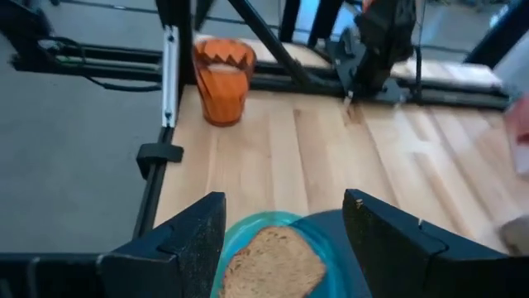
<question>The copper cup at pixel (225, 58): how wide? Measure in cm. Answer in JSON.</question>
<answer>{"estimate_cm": 7.5}</answer>
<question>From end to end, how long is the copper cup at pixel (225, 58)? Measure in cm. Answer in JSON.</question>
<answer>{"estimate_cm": 13.2}</answer>
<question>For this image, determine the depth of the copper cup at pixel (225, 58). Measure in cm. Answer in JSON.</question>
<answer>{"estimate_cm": 40.7}</answer>
